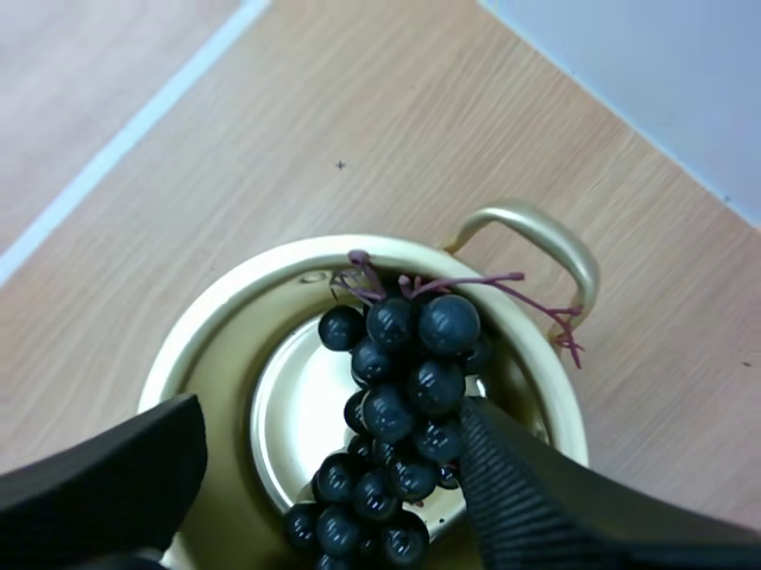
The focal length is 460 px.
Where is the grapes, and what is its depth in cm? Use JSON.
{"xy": [404, 405], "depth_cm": 15.8}
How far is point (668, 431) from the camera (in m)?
0.22
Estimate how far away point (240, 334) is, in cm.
19.1
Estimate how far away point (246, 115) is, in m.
0.26
